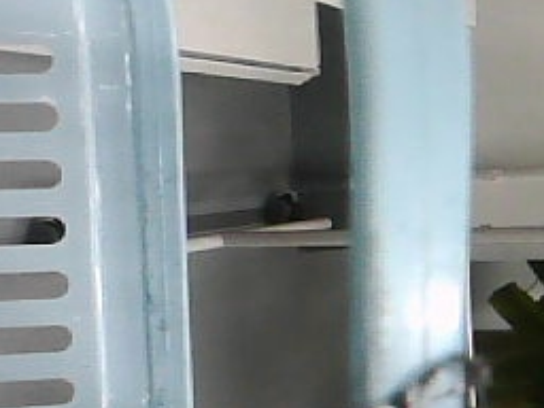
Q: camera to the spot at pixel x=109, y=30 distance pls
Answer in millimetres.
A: 284
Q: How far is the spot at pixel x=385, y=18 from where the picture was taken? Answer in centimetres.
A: 9.4
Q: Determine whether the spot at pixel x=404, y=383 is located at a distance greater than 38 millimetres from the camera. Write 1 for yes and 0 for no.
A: 1
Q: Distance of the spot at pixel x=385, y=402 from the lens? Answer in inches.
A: 3.6
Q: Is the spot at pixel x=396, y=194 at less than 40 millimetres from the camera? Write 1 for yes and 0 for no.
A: 0
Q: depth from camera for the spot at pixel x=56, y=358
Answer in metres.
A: 0.303
